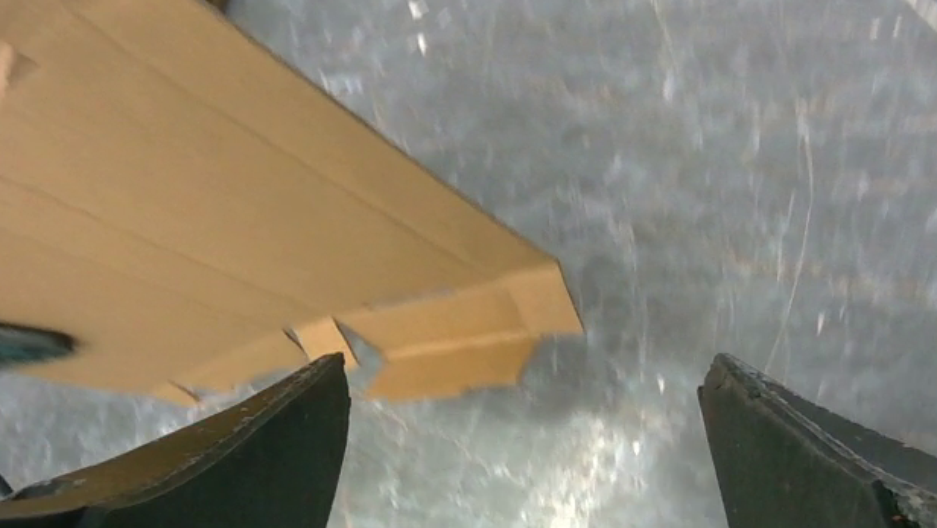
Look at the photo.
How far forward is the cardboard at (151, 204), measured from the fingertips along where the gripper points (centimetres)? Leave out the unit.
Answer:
4.8
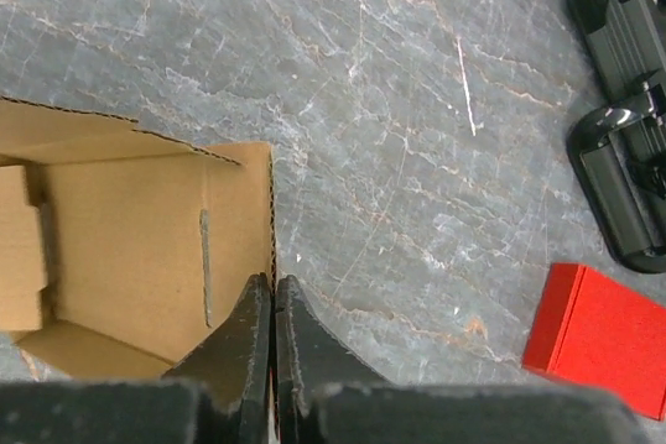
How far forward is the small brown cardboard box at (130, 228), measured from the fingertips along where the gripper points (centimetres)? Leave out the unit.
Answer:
4.7
